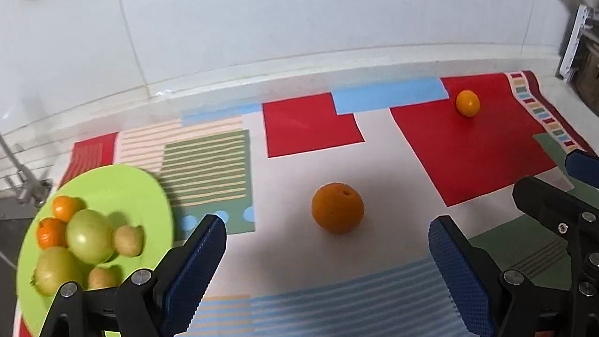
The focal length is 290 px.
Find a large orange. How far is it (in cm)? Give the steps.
Pixel: (337, 208)
Edges: (318, 189), (356, 227)
Size in pixels = sqrt((356 - 318)**2 + (227 - 189)**2) = 54 px
Real size ~ 4.3 cm
Depth = focal length * real size / size in pixels = 290 * 4.3 / 54 = 23.1 cm
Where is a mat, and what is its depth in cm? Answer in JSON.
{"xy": [312, 315], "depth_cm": 17.7}
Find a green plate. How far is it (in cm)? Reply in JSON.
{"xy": [143, 197], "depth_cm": 23.4}
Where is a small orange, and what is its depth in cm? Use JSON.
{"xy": [467, 102], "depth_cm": 32.6}
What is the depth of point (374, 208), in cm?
24.8
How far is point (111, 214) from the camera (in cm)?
22.6
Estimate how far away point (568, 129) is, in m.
0.319
